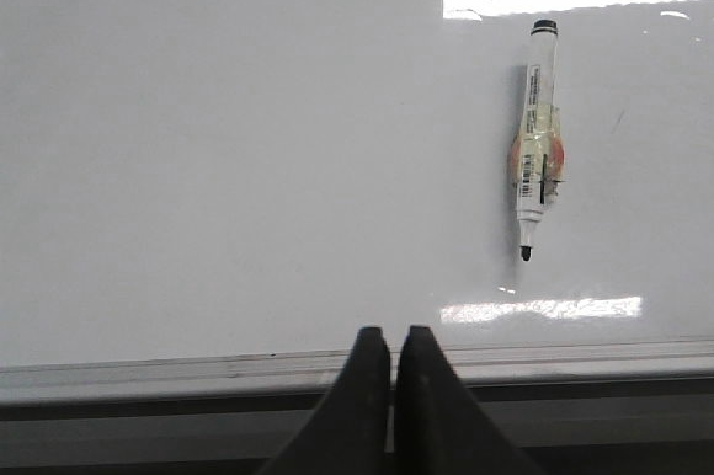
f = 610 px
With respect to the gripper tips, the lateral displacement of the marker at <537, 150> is 8.2 centimeters right.
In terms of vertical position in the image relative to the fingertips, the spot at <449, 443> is further down.
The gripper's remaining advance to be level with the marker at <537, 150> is 22.3 centimeters.
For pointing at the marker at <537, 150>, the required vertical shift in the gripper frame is down.
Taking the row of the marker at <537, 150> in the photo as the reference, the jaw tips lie below it.
